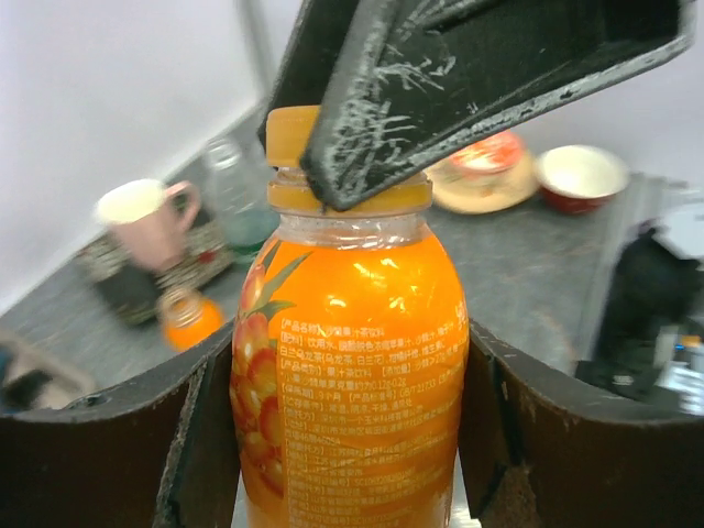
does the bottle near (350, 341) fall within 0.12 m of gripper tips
Yes.
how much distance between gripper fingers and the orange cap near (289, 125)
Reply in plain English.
Measured at the fingertips, my distance to the orange cap near (289, 125) is 8 cm.
